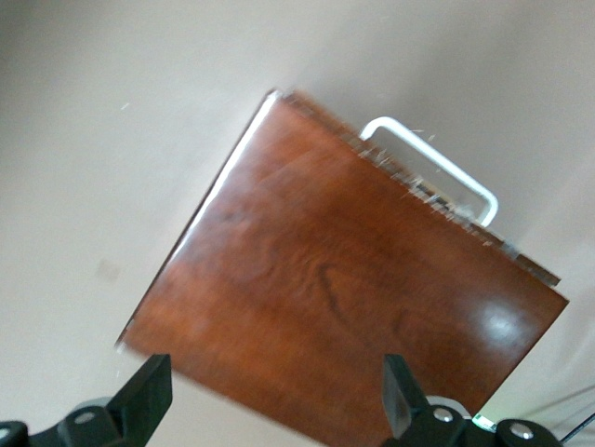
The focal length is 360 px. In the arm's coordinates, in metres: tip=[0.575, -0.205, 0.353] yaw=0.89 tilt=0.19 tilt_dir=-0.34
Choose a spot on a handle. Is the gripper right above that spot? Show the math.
Handle: at (391, 125)
Going straight down, the gripper lands at: (277, 255)
Gap right in the picture ~ 0.163 m
Gap up in the picture ~ 0.107 m
Picture right, in the arm's axes = (cos(yaw), sin(yaw)) = (cos(0.89), sin(0.89)) = (0.629, 0.777)
Picture up, in the arm's axes = (-sin(yaw), cos(yaw)) = (-0.777, 0.629)
Move = gap right * picture right + gap up * picture up = 0.163 * (0.629, 0.777) + 0.107 * (-0.777, 0.629) = (0.019, 0.194) m
Goal = tip + move = (0.575, -0.205) + (0.019, 0.194) = (0.594, -0.011) m
Length of the move = sqrt(0.019**2 + 0.194**2) = 0.195 m
Lined up (within 0.02 m)? 0.195 >= 0.02, so no
